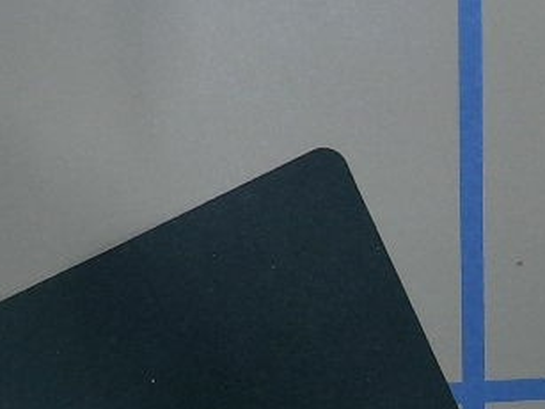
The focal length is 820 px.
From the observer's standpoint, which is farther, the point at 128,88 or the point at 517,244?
the point at 517,244

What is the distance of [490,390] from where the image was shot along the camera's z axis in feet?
1.232

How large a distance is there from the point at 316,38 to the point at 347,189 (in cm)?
6.6

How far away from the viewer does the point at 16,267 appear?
0.348 metres

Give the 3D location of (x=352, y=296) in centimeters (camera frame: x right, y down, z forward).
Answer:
(3.5, 4.0, 36.5)

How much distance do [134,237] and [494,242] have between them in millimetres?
158

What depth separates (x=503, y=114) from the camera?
37.1 cm

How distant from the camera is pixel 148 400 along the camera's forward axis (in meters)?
0.356

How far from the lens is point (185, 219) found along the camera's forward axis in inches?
13.96

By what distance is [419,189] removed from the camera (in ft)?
1.208

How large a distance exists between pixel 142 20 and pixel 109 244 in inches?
3.82

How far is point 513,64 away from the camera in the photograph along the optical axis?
1.217 feet

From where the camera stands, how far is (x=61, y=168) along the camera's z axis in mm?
348

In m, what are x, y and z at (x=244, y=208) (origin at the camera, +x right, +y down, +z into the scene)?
(-0.013, 0.002, 0.358)

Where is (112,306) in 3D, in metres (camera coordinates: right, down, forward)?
(-0.070, 0.045, 0.352)

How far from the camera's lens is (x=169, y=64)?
35.3 centimetres

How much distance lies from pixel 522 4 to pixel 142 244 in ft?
0.630

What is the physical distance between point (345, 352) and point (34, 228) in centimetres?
14.7

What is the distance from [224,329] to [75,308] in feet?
0.218
